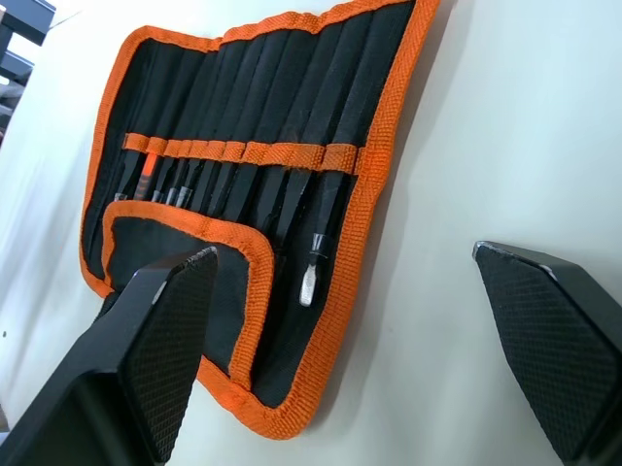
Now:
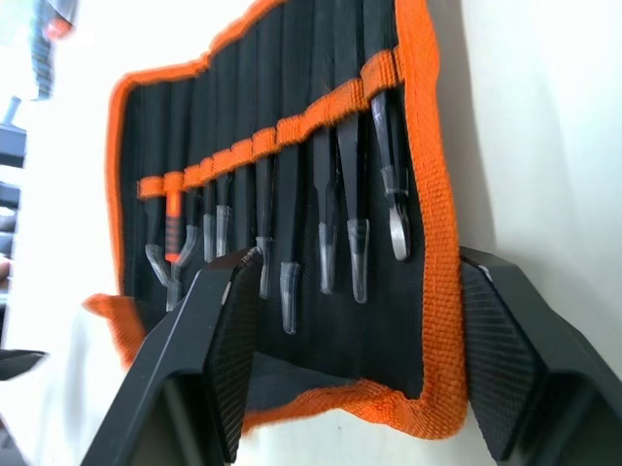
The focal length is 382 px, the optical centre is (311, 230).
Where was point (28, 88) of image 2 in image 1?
out of view
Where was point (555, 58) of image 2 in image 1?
out of view
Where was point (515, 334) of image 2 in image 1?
on the gripper
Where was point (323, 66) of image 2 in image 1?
moved
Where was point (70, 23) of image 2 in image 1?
out of view
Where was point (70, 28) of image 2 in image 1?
out of view
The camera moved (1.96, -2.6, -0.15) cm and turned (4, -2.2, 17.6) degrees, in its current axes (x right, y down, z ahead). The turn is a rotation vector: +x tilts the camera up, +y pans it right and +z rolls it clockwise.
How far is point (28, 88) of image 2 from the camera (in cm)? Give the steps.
Same point in image 1: out of view, so can't triangulate
Estimated depth: about 56.6 cm
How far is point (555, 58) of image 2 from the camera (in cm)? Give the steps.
Same point in image 1: out of view, so can't triangulate
Estimated depth: about 9.2 cm
